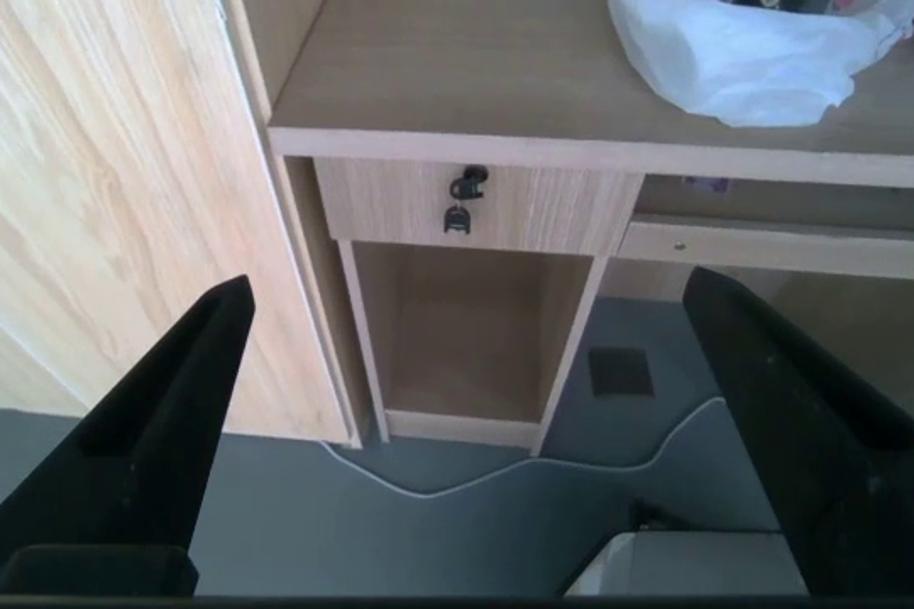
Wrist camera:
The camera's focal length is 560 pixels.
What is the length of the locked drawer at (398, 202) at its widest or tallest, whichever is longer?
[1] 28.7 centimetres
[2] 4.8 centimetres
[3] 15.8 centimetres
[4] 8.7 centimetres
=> 1
